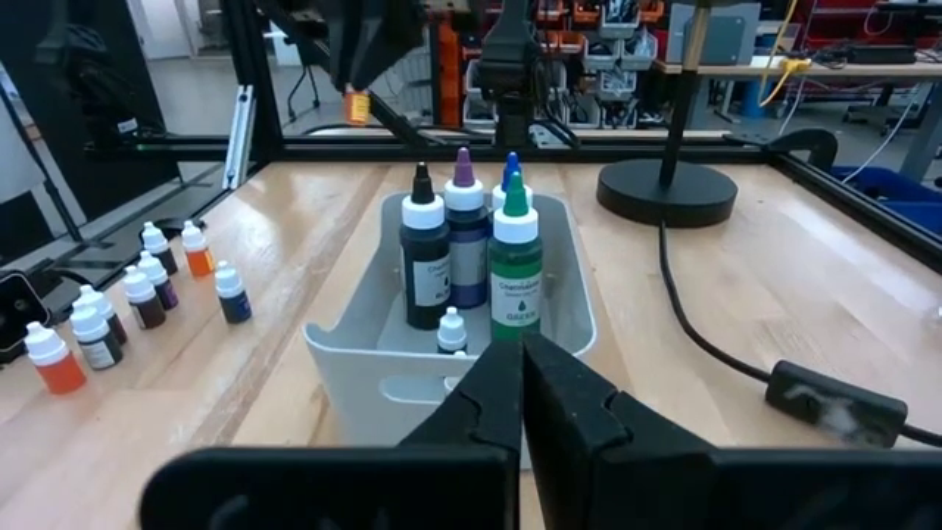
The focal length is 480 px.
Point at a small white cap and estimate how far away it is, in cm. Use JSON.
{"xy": [423, 215], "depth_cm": 30.7}
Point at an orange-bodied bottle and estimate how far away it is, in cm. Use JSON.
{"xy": [50, 355], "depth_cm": 29.0}
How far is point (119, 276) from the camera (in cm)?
43.3
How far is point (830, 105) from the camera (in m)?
3.550
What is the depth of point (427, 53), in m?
2.402
